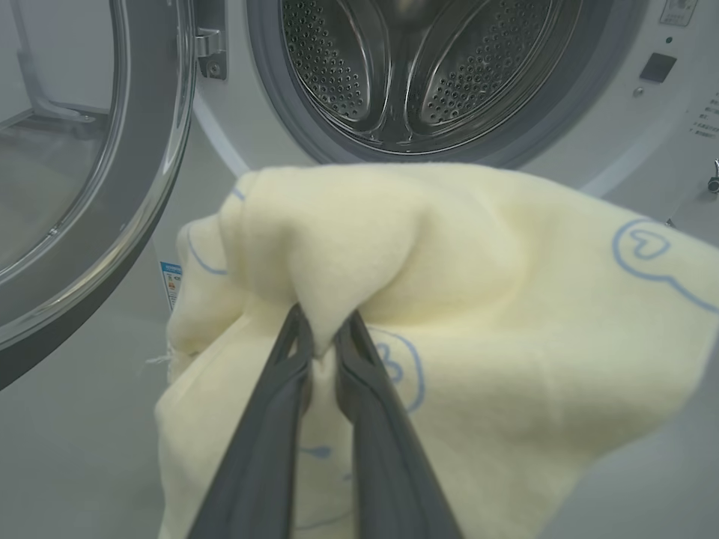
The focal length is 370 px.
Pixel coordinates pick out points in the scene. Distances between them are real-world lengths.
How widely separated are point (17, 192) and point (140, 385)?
0.388 metres

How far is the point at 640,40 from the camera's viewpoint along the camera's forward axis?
0.315 metres

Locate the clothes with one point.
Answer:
(443,299)

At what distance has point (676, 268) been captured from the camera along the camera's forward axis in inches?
3.78

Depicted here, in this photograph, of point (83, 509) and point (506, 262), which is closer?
point (506, 262)

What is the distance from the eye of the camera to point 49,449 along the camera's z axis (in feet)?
1.395

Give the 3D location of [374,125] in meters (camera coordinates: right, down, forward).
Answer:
(0.019, -0.176, 0.444)

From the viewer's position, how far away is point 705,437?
63.5 cm

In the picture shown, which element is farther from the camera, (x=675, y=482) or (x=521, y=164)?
(x=675, y=482)

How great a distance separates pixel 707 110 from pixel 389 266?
40.8 cm

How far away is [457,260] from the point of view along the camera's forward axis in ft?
0.328

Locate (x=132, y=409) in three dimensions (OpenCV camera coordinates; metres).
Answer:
(-0.317, 0.197, 0.485)

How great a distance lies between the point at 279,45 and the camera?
32.9 cm

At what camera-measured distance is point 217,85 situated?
349mm

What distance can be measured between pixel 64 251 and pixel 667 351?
293 millimetres

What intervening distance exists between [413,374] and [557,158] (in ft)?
1.242

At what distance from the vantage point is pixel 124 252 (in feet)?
0.694

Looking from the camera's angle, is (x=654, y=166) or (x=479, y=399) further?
(x=654, y=166)
